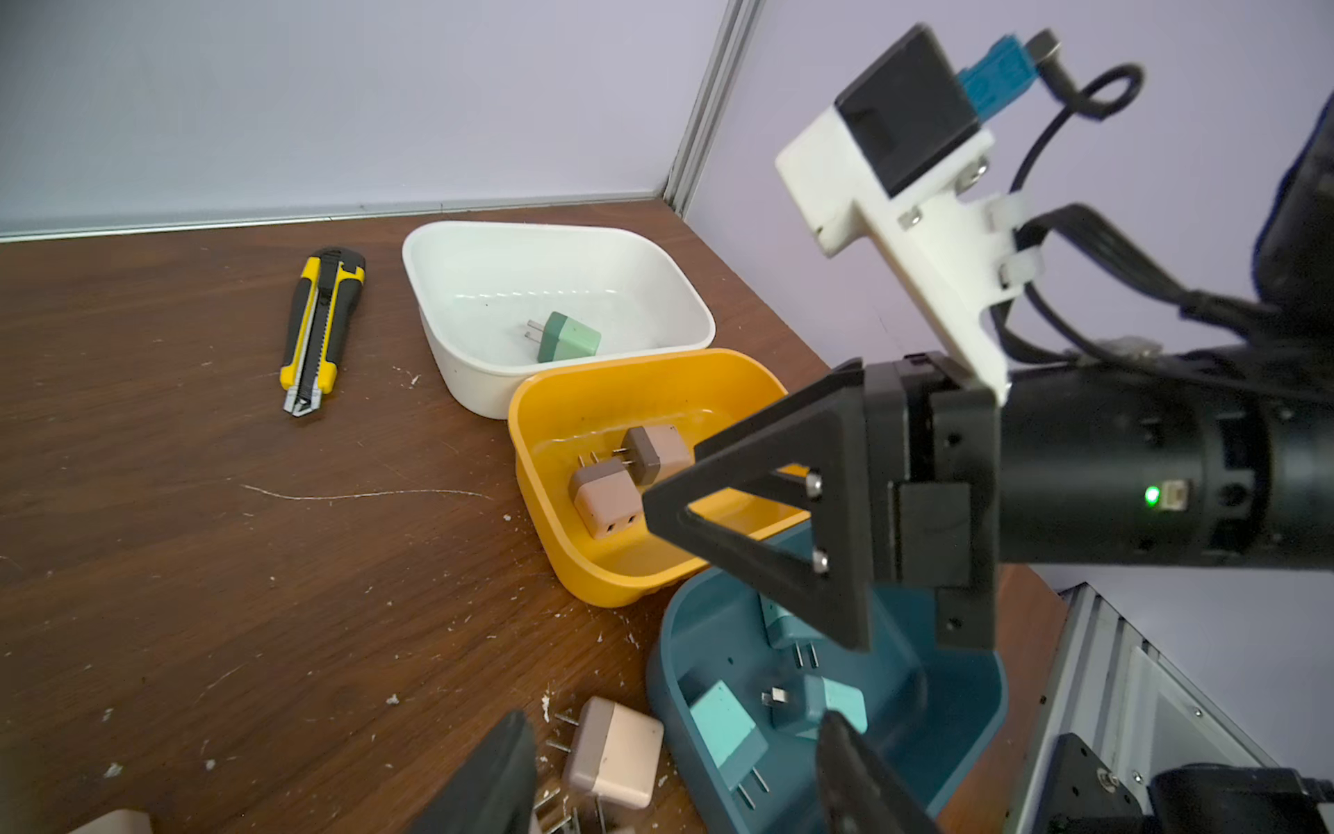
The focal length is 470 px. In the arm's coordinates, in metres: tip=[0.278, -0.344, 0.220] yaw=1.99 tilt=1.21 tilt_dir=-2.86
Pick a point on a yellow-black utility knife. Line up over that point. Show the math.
Yellow-black utility knife: at (326, 297)
Where the gripper would land: (528, 820)
Error right in the image ≈ -0.214 m
Error up in the image ≈ 0.298 m
Image right, in the arm's axes = (cos(yaw), sin(yaw)) = (cos(1.99), sin(1.99)) = (-0.407, 0.913)
Image up, in the arm's axes = (-sin(yaw), cos(yaw)) = (-0.913, -0.407)
Move = error right × image right + error up × image up = -0.214 × (-0.407, 0.913) + 0.298 × (-0.913, -0.407) = (-0.185, -0.317) m
New position = tip + move = (0.278, -0.344) + (-0.185, -0.317) = (0.093, -0.661) m
Length of the move = √((-0.185)² + (-0.317)²) = 0.367 m
Already lined up (within 0.02 m)? 0.367 ≥ 0.02, so no
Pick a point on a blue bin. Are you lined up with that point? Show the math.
Blue bin: at (933, 690)
Where the gripper would land: (528, 820)
Error right in the image ≈ 0.285 m
Error up in the image ≈ 0.082 m
Image right, in the arm's axes = (cos(yaw), sin(yaw)) = (cos(1.99), sin(1.99)) = (-0.407, 0.913)
Image up, in the arm's axes = (-sin(yaw), cos(yaw)) = (-0.913, -0.407)
Move = error right × image right + error up × image up = 0.285 × (-0.407, 0.913) + 0.082 × (-0.913, -0.407) = (-0.191, 0.227) m
New position = tip + move = (0.278, -0.344) + (-0.191, 0.227) = (0.087, -0.117) m
Length of the move = √((-0.191)² + 0.227²) = 0.297 m
Lined up (within 0.02 m)? 0.297 ≥ 0.02, so no
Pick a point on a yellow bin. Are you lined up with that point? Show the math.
Yellow bin: at (577, 406)
Where the gripper would land: (528, 820)
Error right in the image ≈ -0.014 m, ignoring height (the point only appears right of the landing spot because of the viewpoint)
Error up in the image ≈ 0.241 m
Image right, in the arm's axes = (cos(yaw), sin(yaw)) = (cos(1.99), sin(1.99)) = (-0.407, 0.913)
Image up, in the arm's axes = (-sin(yaw), cos(yaw)) = (-0.913, -0.407)
Move = error right × image right + error up × image up = -0.014 × (-0.407, 0.913) + 0.241 × (-0.913, -0.407) = (-0.214, -0.111) m
New position = tip + move = (0.278, -0.344) + (-0.214, -0.111) = (0.064, -0.455) m
Length of the move = √((-0.214)² + (-0.111)²) = 0.241 m
Lined up (within 0.02 m)? 0.241 ≥ 0.02, so no
